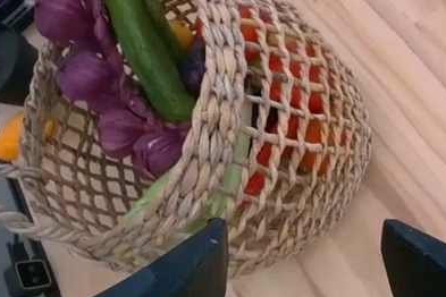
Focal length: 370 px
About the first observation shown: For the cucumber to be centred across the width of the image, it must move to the right.
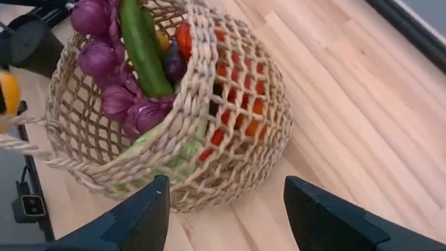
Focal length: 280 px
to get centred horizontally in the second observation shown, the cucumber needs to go right.
